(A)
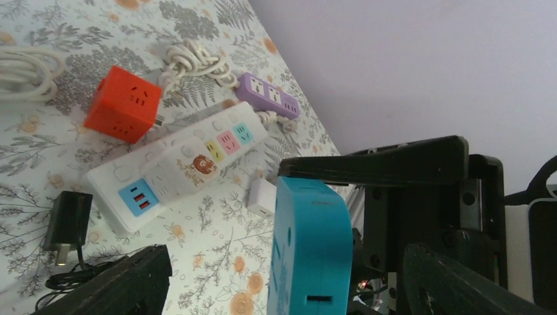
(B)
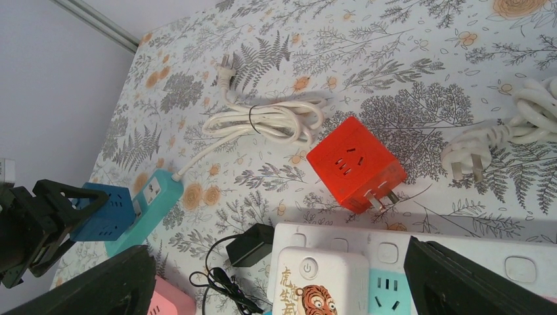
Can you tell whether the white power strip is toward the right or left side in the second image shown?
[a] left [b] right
b
